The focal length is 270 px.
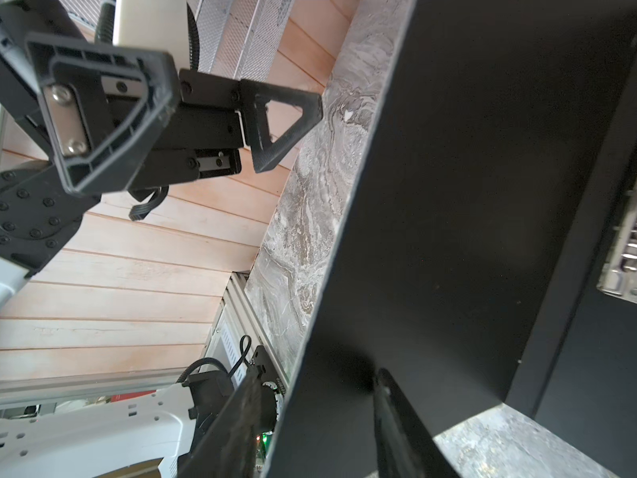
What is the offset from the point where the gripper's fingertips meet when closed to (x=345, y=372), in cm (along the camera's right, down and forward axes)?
(1.2, -0.7, -0.4)

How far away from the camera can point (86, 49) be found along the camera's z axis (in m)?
0.103

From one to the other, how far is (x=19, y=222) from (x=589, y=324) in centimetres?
41.6

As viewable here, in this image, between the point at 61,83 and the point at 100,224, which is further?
the point at 100,224

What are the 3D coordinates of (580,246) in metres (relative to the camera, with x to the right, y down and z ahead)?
(0.201, 0.005, 0.210)

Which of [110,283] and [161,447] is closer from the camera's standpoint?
[161,447]

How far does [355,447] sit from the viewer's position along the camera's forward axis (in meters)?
0.109

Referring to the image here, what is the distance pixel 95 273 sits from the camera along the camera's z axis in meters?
0.508

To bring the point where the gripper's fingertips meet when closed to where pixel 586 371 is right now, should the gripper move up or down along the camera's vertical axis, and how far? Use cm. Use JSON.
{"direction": "down", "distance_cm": 3.9}

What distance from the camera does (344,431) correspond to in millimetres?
100

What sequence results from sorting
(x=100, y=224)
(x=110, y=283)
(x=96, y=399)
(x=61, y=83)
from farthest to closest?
(x=96, y=399), (x=110, y=283), (x=100, y=224), (x=61, y=83)

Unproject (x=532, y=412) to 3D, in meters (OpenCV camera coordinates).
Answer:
(0.166, 0.127, 0.214)

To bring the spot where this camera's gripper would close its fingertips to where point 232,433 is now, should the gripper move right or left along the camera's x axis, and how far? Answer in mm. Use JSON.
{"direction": "left", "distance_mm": 18}

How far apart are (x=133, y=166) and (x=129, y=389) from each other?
705 millimetres

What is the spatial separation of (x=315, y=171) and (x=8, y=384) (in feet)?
2.297

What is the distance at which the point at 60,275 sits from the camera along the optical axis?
0.479 meters

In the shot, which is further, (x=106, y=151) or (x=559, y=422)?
(x=559, y=422)

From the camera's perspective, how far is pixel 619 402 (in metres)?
0.184

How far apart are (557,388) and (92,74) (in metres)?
0.344

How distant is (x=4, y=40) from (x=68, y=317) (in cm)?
52.5

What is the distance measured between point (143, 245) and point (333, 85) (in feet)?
1.555

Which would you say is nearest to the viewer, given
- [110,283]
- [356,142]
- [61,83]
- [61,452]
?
[61,83]

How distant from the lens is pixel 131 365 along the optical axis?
625mm

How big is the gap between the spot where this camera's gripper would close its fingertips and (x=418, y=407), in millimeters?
76

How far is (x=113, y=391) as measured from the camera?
0.596 m

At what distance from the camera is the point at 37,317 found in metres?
0.487

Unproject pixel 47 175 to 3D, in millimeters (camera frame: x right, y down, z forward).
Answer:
(-194, -42, 185)
